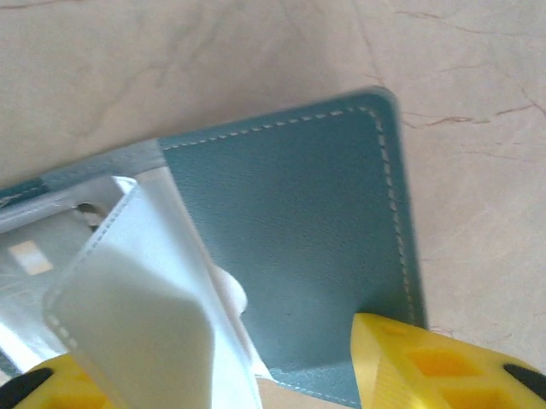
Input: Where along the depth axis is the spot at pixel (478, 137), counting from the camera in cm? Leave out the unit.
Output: 9.7
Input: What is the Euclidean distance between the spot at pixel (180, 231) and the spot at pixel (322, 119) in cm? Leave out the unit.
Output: 5.2
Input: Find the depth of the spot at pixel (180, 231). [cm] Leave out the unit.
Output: 10.0
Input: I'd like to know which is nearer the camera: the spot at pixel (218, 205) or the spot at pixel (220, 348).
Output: spot at pixel (218, 205)
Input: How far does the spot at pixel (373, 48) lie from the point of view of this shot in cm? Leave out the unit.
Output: 8.6
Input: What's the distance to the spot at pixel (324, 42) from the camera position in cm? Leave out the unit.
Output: 8.5
